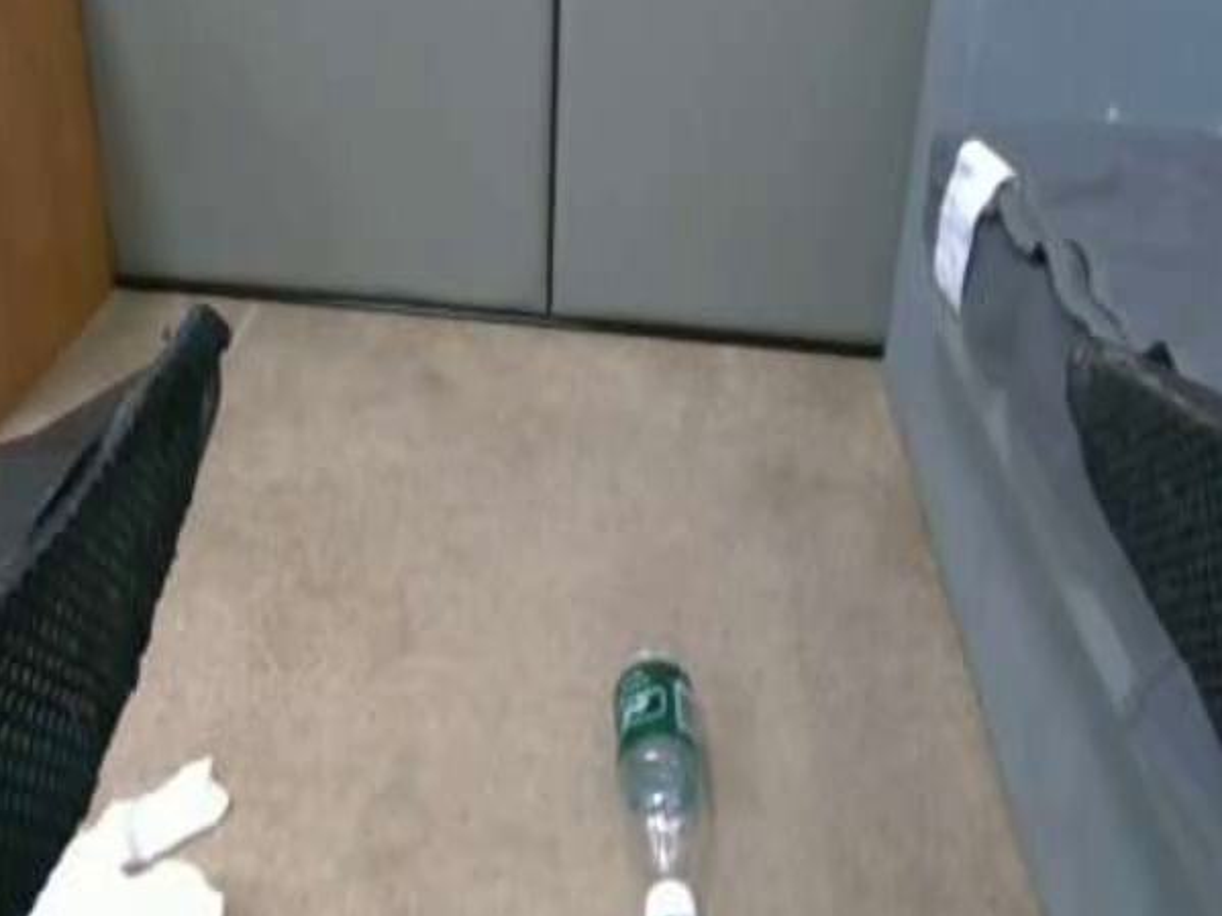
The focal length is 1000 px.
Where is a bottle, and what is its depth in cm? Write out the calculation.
Pixel: (662, 794)
Edges: (627, 808), (708, 799)
Apparent size = sqrt((708 - 627)^2 + (808 - 799)^2) = 81 px
Actual size: about 5.5 cm
Depth = focal length * actual size / apparent size = 1000 * 5.5 / 81 = 67.9 cm
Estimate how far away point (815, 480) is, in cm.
98.3
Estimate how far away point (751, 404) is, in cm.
108.9
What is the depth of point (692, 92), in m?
1.107
